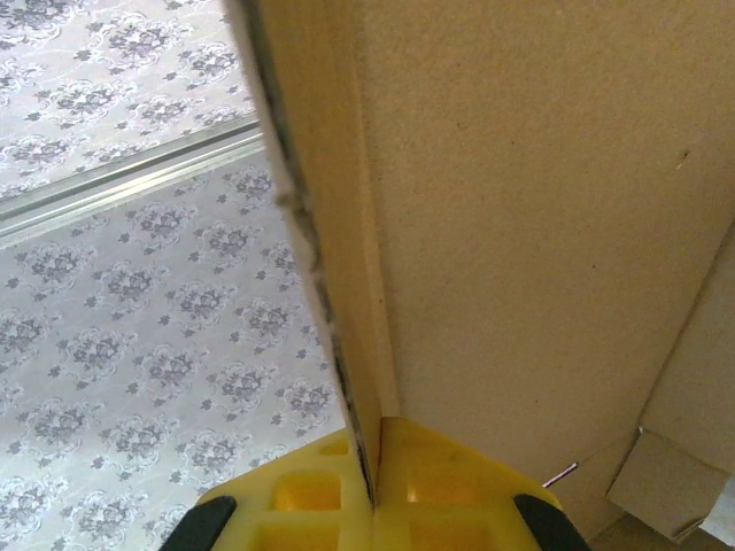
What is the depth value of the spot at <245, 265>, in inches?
23.2 in
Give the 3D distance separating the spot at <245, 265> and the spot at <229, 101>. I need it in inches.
8.1 in
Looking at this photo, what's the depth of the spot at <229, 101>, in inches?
21.6 in
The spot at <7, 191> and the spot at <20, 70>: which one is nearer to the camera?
the spot at <20, 70>
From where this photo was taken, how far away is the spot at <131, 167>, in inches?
21.7 in
